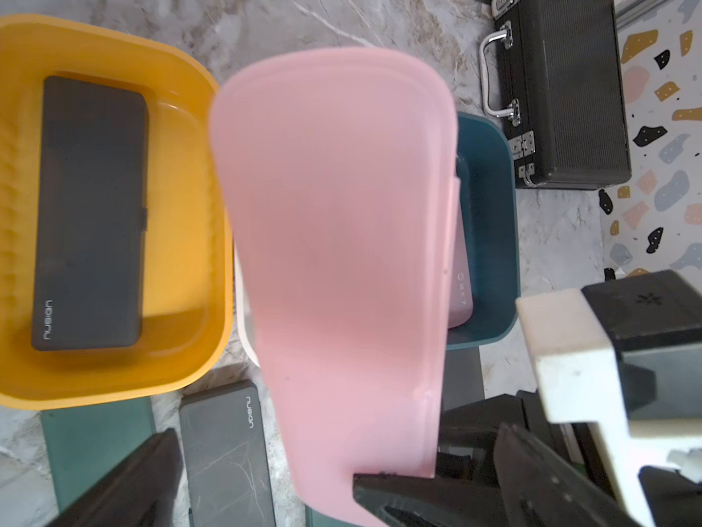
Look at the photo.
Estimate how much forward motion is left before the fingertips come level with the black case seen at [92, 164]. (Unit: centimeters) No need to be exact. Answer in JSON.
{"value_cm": 19}
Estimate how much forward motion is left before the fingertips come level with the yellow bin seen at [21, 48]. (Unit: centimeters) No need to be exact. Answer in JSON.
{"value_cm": 20}
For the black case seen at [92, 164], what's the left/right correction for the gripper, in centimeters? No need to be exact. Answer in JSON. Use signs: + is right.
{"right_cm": -19}
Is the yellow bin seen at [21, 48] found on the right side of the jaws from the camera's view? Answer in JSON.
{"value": false}
